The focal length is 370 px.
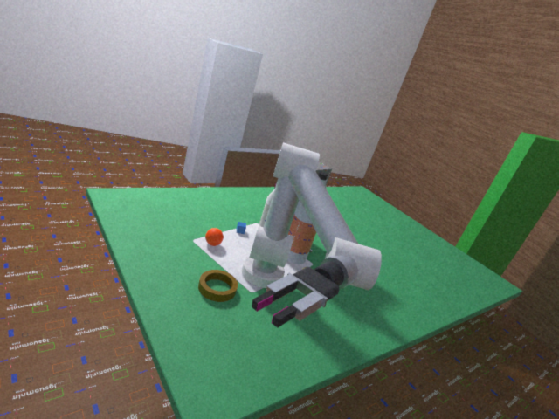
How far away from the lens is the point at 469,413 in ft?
6.156

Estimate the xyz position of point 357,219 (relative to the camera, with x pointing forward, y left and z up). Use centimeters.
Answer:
(169.4, -36.0, -4.6)

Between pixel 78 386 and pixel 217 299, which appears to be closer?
pixel 217 299

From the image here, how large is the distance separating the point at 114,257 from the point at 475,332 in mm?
2467

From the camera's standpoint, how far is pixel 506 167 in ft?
6.080

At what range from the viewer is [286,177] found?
38.82 inches

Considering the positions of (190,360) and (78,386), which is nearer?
(190,360)

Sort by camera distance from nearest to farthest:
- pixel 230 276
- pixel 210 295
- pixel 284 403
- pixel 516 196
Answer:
pixel 284 403, pixel 210 295, pixel 230 276, pixel 516 196

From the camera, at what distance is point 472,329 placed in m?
2.548

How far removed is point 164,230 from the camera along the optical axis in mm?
1176

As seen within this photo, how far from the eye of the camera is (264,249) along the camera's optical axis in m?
1.015

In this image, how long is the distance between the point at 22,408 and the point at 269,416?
0.923 metres

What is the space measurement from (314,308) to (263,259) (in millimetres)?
373

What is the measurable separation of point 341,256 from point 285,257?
25.9 cm

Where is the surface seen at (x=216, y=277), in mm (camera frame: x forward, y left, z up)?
(1025, 176, -189)

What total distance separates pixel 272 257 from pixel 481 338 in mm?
2148

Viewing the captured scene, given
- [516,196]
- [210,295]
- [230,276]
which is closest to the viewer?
[210,295]

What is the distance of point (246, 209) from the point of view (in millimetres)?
1471

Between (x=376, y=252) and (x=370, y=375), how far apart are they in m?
1.360

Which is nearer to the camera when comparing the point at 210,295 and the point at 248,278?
the point at 210,295

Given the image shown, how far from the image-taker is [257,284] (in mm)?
1045

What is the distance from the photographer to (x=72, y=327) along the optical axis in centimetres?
166.5

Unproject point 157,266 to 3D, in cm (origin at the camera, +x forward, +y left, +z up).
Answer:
(100.9, 33.4, -15.7)
